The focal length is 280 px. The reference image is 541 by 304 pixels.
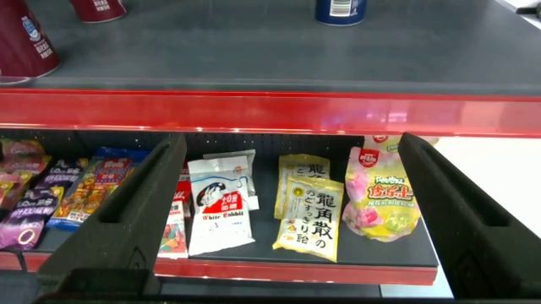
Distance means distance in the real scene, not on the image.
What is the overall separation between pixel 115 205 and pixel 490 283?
108 millimetres

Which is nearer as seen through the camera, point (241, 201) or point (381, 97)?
point (381, 97)

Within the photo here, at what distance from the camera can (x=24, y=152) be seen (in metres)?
0.80

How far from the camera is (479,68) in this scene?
0.28 metres

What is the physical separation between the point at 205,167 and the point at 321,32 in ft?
1.42

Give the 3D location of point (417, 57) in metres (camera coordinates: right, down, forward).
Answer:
(0.153, -0.101, 0.295)

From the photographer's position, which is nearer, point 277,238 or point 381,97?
point 381,97

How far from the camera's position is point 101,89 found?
25.8 cm

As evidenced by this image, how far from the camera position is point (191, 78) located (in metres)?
0.27

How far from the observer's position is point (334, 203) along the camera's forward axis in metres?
0.65

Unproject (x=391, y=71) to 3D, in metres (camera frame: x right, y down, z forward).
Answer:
(0.118, -0.081, 0.275)

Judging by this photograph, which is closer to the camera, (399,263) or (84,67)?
(84,67)

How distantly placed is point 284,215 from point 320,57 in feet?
1.33

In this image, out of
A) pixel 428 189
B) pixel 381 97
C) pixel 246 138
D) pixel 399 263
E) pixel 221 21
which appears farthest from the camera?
pixel 246 138

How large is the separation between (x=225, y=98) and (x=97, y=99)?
0.12 m

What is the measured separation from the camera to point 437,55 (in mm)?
300

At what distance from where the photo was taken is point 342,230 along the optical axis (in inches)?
24.48

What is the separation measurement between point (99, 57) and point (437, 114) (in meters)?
0.35

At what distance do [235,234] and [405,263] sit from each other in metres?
0.36

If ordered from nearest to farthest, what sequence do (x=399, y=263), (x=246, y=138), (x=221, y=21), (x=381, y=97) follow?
(x=381, y=97)
(x=221, y=21)
(x=399, y=263)
(x=246, y=138)

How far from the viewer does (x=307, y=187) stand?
0.67 metres

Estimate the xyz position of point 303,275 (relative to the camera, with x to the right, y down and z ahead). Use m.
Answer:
(0.067, 0.256, 0.587)

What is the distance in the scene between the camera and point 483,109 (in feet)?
0.82
